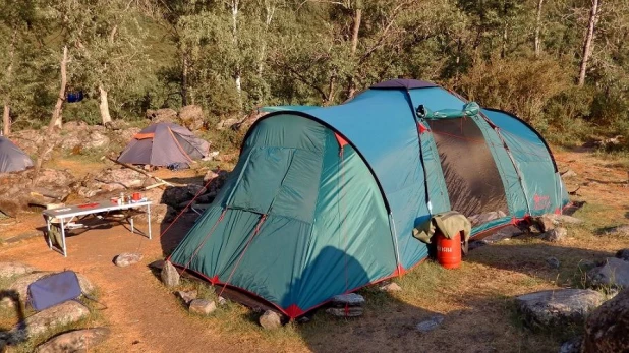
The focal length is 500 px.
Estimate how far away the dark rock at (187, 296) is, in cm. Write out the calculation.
Edges: (177, 294), (197, 294)
Physical size ≈ 29.6 cm
Size in pixels = 197 − 177 = 20 px
Depth = focal length × physical size ÷ size in pixels = 500 × 29.6 ÷ 20 = 740.0 cm
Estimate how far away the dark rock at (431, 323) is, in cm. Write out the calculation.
Edges: (416, 330), (443, 317)
Physical size ≈ 37.1 cm
Size in pixels = √((443 − 416)² + (330 − 317)²) = 30 px
Depth = focal length × physical size ÷ size in pixels = 500 × 37.1 ÷ 30 = 618.3 cm
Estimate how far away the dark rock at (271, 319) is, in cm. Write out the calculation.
Edges: (258, 319), (281, 319)
Physical size ≈ 28.6 cm
Size in pixels = 281 − 258 = 23 px
Depth = focal length × physical size ÷ size in pixels = 500 × 28.6 ÷ 23 = 621.7 cm
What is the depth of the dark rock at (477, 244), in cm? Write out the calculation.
Edges: (468, 247), (488, 243)
Physical size ≈ 35.1 cm
Size in pixels = √((488 − 468)² + (247 − 243)²) = 20 px
Depth = focal length × physical size ÷ size in pixels = 500 × 35.1 ÷ 20 = 877.5 cm
